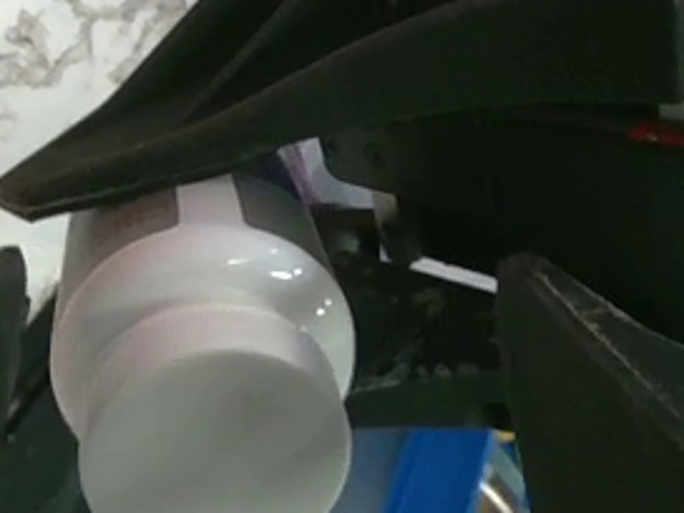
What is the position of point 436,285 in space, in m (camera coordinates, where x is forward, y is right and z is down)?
(0.221, 0.021, 0.006)

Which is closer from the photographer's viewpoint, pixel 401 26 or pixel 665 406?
pixel 665 406

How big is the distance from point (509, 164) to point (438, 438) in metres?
0.769

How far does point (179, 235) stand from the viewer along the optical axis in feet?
0.506

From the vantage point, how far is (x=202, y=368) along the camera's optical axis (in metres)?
0.136

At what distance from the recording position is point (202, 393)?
13.8cm

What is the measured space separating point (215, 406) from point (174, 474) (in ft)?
0.041

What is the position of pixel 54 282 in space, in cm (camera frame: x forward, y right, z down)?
(52.8, -15.5, 1.4)

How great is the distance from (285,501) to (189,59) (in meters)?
0.092

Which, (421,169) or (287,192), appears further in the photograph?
(421,169)

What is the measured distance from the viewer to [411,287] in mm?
221

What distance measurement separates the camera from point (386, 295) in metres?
0.220

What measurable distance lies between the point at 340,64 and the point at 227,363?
0.055m

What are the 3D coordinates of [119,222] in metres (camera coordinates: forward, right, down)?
(0.164, -0.037, -0.006)

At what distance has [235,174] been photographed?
17.7 centimetres

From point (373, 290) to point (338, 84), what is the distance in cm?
7.0

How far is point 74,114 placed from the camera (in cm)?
55.0

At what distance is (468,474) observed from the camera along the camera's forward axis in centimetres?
89.2

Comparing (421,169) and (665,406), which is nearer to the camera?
(665,406)

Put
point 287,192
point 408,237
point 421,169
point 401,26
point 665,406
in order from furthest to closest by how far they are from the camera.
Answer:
1. point 408,237
2. point 421,169
3. point 287,192
4. point 401,26
5. point 665,406

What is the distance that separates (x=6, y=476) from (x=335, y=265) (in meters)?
0.322

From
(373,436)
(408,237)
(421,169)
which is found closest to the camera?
(421,169)

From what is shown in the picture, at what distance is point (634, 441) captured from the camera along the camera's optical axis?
0.096 metres
